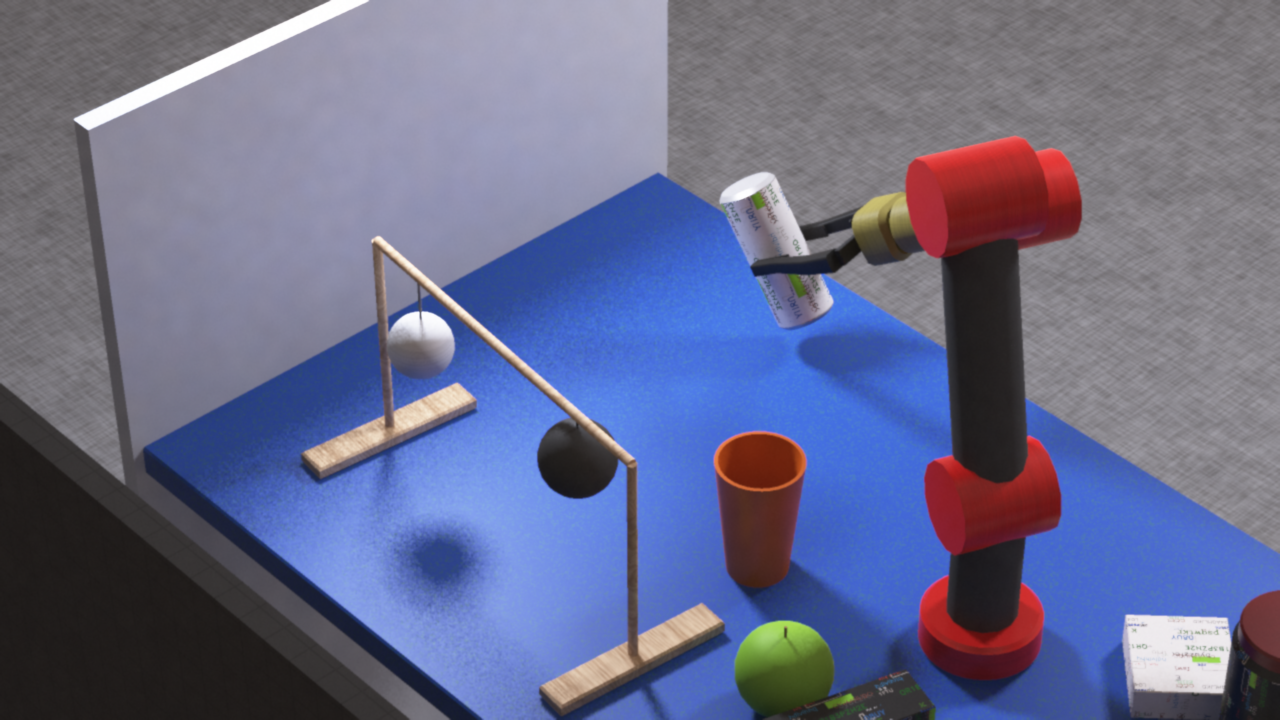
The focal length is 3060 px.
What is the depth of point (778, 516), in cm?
243.0
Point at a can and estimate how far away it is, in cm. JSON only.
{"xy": [772, 238], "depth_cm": 266.3}
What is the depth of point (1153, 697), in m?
2.352
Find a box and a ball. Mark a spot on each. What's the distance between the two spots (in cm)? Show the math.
Box: at (1175, 666), depth ≈ 236.9 cm
Ball: at (575, 460), depth ≈ 232.7 cm
Offset in the image plane ≈ 49.0 cm
Depth offset = 236.9 - 232.7 = 4.2 cm
Straight-line distance = √(offset in the image plane² + depth offset²) = √(49.0² + 4.2²) = 49.2 cm
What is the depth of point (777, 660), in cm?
232.3
